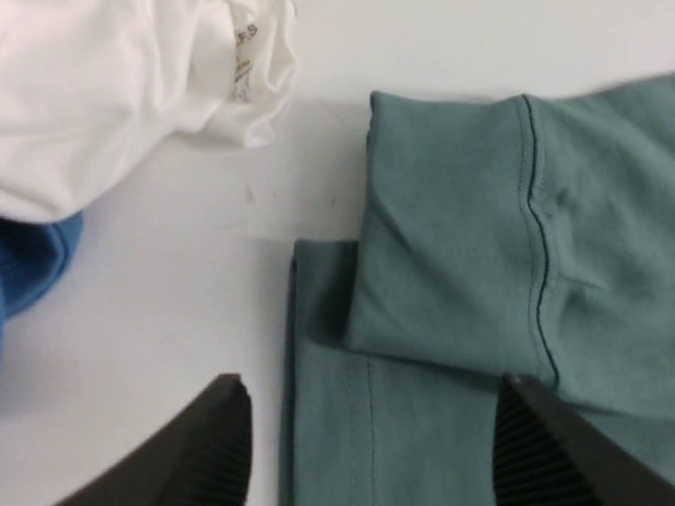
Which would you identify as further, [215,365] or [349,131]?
[349,131]

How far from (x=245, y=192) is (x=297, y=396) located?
0.211 ft

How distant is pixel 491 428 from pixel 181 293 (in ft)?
0.317

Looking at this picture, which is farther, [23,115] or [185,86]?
[185,86]

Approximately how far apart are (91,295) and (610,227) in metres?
0.165

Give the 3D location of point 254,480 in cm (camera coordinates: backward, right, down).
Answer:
(-16.7, -2.2, 6.0)

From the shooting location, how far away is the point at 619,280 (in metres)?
0.206

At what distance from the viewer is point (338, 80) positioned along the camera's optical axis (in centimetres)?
21.7

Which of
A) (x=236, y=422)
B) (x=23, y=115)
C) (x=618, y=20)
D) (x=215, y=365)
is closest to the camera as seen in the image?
(x=236, y=422)

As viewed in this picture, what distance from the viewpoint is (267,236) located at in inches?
7.59

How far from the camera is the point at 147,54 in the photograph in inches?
6.50

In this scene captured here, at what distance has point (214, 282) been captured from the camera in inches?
7.29

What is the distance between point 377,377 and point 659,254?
10.9 centimetres

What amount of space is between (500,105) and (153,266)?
5.13 inches

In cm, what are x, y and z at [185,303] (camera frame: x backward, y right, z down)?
(-18.2, -4.3, 1.4)

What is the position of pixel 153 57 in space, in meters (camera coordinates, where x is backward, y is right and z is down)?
(-0.166, -0.047, -0.050)

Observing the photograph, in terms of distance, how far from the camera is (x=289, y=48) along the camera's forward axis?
201mm

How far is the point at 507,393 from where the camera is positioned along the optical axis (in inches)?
4.29

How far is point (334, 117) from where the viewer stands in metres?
0.212

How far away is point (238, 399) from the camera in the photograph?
0.104m

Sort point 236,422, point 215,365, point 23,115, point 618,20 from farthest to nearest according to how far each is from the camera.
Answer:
1. point 618,20
2. point 215,365
3. point 23,115
4. point 236,422

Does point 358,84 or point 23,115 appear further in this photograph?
point 358,84

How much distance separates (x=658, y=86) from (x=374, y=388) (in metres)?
0.164
